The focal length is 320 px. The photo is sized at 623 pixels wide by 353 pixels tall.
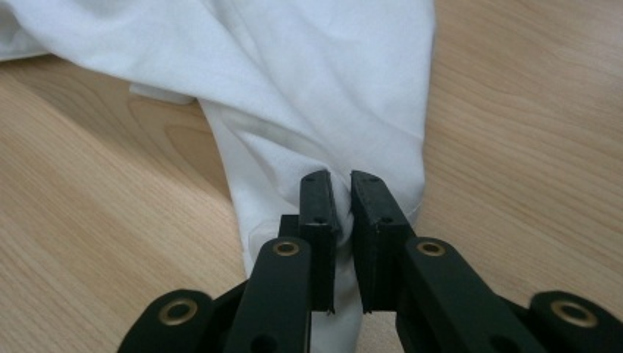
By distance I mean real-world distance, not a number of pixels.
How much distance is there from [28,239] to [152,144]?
0.061 metres

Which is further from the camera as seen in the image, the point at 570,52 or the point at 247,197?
the point at 570,52

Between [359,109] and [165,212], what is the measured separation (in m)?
0.100

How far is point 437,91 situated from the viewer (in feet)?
0.588

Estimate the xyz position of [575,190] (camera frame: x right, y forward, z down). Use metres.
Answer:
(0.127, 0.152, 0.007)

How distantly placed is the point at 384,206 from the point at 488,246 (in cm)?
8.3

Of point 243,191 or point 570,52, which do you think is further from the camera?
point 570,52

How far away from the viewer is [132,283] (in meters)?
0.122

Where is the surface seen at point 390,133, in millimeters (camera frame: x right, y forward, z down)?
(36, 145, -20)

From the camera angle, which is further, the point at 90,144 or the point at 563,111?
the point at 563,111

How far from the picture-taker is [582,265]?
134 mm

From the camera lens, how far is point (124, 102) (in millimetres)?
165

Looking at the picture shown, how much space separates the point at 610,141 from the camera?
0.549 ft

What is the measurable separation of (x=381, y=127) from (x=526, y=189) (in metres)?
0.076

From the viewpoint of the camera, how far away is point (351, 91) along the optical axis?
0.162m

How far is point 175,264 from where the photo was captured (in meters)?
0.127

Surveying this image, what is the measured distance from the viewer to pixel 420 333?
0.062 m
